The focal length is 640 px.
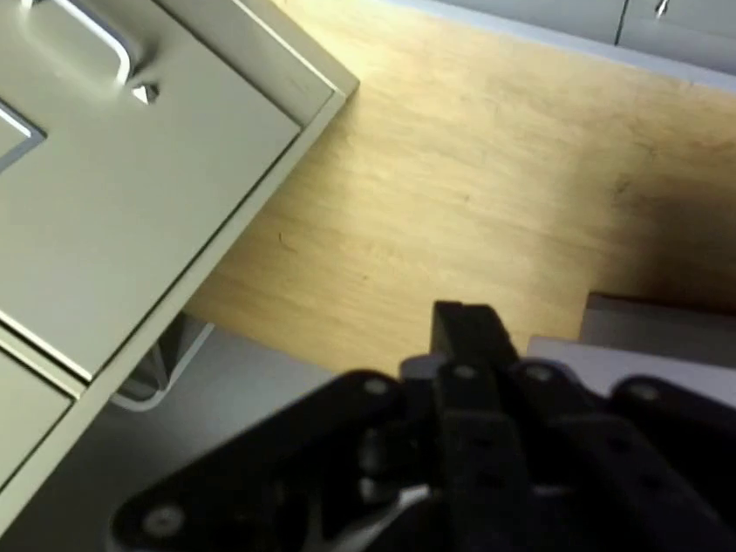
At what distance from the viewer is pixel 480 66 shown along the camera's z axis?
1.912ft

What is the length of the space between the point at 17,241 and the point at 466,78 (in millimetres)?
403

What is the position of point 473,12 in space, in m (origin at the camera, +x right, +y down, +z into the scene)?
(0.092, -0.231, 0.574)

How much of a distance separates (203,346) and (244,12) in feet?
4.08

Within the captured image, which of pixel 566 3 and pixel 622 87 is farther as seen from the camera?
pixel 566 3

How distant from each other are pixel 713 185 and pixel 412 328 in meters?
0.40

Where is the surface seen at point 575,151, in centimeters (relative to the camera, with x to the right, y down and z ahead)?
(19.1, -11.5, 60.6)

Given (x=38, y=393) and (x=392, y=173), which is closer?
(x=38, y=393)

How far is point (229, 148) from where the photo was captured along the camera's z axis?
0.49 meters

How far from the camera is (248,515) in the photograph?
0.287 ft

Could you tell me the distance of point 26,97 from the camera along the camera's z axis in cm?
40.8

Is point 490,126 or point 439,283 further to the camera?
point 439,283

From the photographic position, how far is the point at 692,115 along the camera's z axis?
1.814 feet

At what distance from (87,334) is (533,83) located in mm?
424

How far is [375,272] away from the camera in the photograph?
2.666 ft

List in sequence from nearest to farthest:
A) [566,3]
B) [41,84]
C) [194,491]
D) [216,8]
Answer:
[194,491] → [41,84] → [216,8] → [566,3]

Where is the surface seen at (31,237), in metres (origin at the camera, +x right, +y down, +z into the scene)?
(-0.206, -0.023, 0.383)

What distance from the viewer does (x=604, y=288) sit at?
2.322ft

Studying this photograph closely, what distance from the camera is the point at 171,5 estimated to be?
20.59 inches

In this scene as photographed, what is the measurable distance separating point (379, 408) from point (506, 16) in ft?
1.93

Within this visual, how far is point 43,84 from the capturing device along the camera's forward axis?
1.377ft

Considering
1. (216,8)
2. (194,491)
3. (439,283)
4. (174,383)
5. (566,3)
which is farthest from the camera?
(174,383)

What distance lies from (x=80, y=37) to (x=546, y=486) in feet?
1.53
